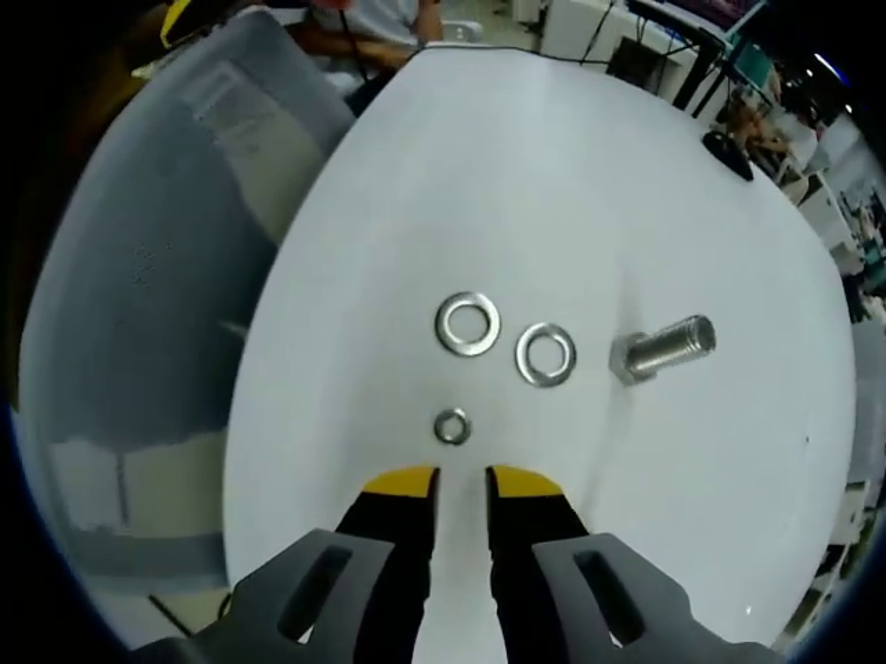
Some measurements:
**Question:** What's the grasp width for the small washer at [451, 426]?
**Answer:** 2 centimeters

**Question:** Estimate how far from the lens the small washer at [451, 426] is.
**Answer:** 15 centimeters

